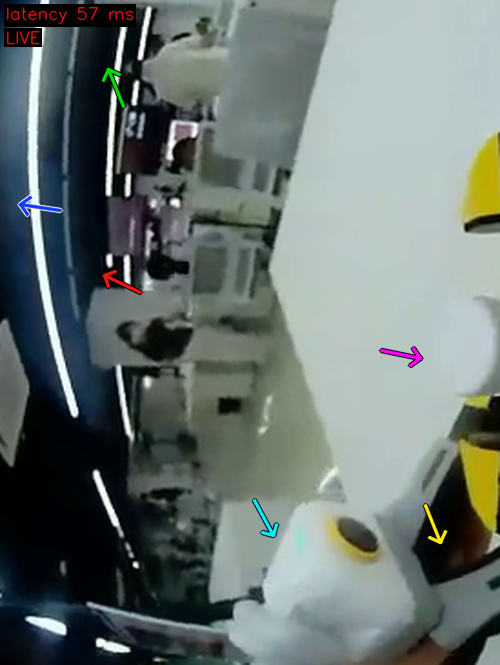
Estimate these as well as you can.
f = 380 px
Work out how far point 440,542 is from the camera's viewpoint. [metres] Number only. 0.16
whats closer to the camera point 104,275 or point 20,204 point 20,204
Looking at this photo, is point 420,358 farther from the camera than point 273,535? no
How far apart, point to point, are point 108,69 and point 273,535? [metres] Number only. 5.41
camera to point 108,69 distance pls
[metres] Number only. 3.98
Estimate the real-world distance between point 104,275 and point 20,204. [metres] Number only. 1.74
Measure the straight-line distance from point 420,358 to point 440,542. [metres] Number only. 0.26
